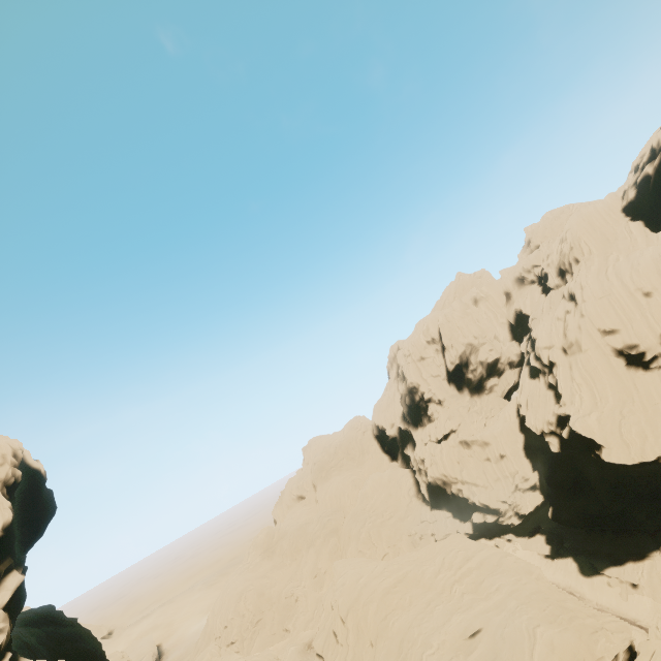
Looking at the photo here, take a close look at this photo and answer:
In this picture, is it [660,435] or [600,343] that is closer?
[660,435]

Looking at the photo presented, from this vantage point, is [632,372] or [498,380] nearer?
[632,372]

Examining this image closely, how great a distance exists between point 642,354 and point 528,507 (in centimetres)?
2858

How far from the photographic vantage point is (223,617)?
204ft

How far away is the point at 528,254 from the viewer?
250 ft

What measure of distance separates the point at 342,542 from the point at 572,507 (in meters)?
42.7

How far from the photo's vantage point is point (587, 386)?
4281cm

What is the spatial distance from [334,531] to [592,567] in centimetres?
4380

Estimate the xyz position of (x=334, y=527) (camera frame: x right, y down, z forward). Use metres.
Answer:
(0.77, 41.82, 70.25)

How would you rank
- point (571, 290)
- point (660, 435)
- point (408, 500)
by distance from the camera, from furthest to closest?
point (408, 500) > point (571, 290) > point (660, 435)

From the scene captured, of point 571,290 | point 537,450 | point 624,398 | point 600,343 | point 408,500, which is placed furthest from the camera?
point 408,500

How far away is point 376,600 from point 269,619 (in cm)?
3699

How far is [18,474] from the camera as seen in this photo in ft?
89.5

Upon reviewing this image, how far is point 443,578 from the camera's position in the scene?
39.0 m

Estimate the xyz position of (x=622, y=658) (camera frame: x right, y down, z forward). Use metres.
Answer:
(27.24, 30.62, 30.86)

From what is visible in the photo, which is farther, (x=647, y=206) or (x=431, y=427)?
(x=431, y=427)

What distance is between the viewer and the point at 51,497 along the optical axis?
1270 inches

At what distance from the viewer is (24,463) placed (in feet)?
105

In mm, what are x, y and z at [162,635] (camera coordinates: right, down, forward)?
(-39641, 72086, 78062)

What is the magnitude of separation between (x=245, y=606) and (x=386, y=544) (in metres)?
29.1

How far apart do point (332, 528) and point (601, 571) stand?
45439 millimetres

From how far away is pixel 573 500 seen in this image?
47.4 m

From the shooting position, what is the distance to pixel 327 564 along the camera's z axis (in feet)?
215
